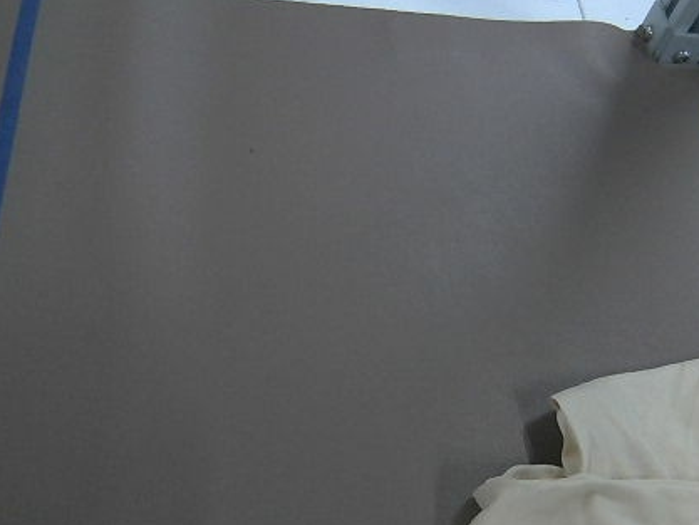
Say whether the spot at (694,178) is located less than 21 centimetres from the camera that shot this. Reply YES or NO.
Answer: NO.
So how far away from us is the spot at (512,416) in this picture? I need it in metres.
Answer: 0.345 metres.
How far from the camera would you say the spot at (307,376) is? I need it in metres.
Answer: 0.339 metres.
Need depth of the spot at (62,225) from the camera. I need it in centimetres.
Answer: 36.3 centimetres.
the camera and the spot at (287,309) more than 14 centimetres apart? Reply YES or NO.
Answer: YES.
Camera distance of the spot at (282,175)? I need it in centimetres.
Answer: 39.8 centimetres.
